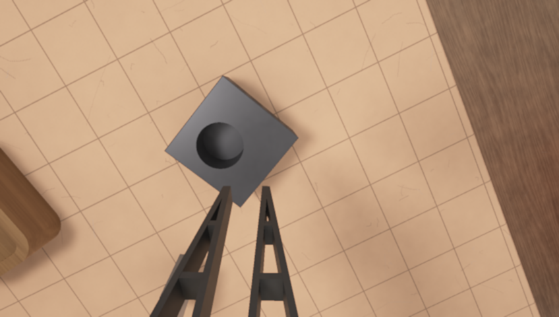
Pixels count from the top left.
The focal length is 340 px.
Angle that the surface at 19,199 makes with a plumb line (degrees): 0
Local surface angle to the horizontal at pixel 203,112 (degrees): 0
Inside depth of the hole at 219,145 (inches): 1.3
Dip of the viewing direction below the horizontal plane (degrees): 78
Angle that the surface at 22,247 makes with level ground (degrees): 0
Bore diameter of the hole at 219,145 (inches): 1.3
